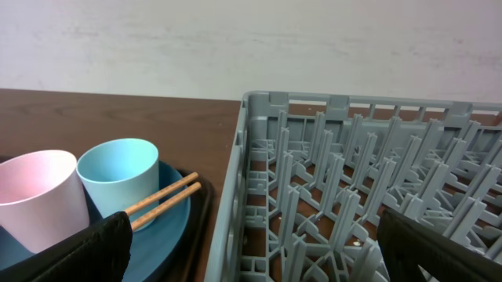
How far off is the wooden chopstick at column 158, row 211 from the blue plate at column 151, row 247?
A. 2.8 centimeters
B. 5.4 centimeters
B. 5.4 centimeters

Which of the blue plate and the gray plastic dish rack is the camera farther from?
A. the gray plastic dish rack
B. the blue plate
A. the gray plastic dish rack

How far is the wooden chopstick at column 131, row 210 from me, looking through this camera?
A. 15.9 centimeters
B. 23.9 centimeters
B. 23.9 centimeters

